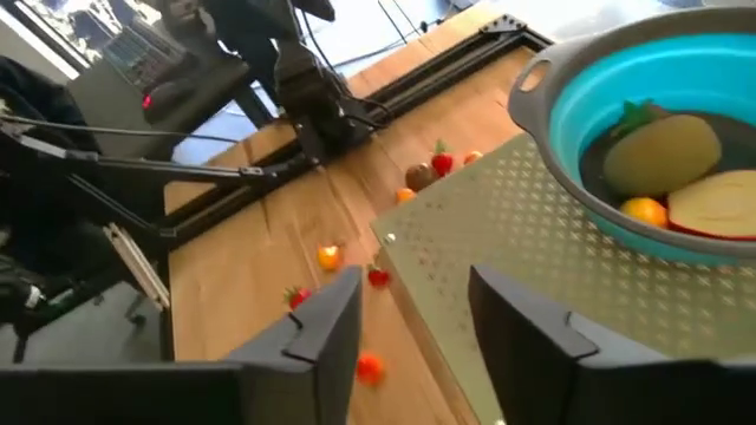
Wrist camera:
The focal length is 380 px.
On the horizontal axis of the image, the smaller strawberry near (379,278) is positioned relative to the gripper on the left.
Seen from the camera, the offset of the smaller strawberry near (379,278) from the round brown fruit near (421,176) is 5.8 centimeters left, 13.5 centimeters down and 5.3 centimeters back.
